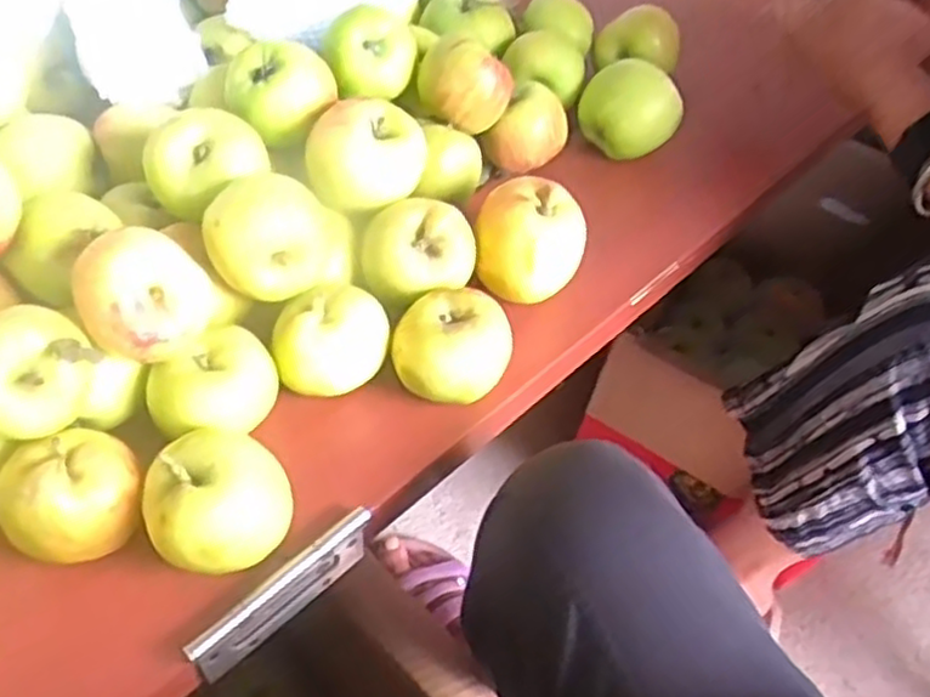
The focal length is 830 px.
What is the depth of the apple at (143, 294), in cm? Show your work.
Opposite edges: (72, 294), (215, 295)
Real size ~ 6.7 cm
Size in pixels = sqrt((215 - 72)**2 + (295 - 294)**2) = 143 px
Depth = focal length * real size / size in pixels = 830 * 6.7 / 143 = 38.9 cm
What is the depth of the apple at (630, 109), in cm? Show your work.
Opposite edges: (577, 109), (684, 109)
Real size ~ 7.9 cm
Size in pixels = 684 - 577 = 107 px
Depth = focal length * real size / size in pixels = 830 * 7.9 / 107 = 61.3 cm
